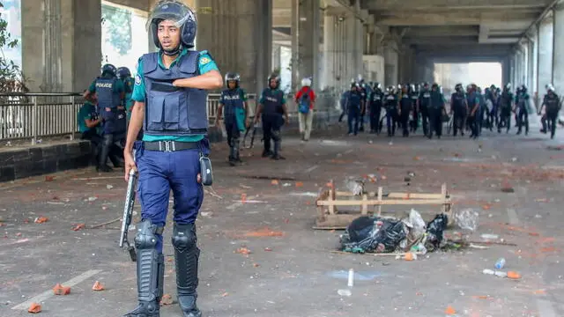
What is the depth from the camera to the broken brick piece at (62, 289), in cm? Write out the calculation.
Edge pixels: (52, 289), (70, 289)
Actual span parallel to the image plane ~ 13.5 cm
Span in pixels = 70 - 52 = 18 px
Focal length ~ 860 px
Distance = focal length * actual span / span in pixels = 860 * 13.5 / 18 = 645.0 cm
